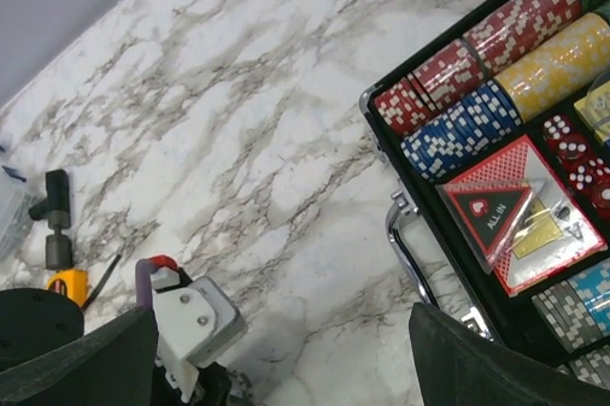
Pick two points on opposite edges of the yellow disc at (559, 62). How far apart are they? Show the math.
Real size ≈ 3.7 cm
Opposite edges: (546, 43), (578, 90)
Size in pixels = √((578 - 546)² + (90 - 43)²) = 57 px
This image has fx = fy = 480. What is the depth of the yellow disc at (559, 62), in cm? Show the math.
Distance from the camera = focal length · real size / size in pixels = 480 · 3.7 / 57 = 31.2 cm
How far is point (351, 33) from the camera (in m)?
0.43
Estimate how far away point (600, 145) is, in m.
0.30
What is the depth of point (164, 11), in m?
0.57
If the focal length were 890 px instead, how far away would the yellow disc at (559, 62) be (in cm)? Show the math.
Distance from the camera = focal length · real size / size in pixels = 890 · 3.7 / 57 = 57.8 cm
